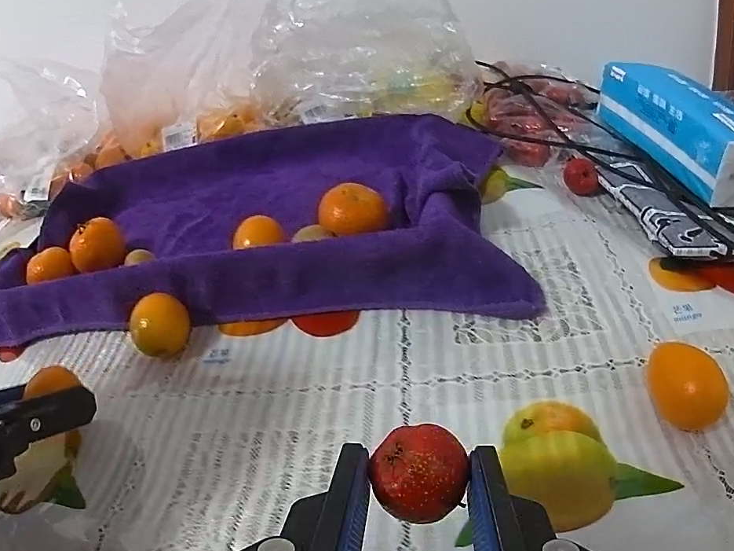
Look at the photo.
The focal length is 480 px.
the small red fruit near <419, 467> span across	2 centimeters
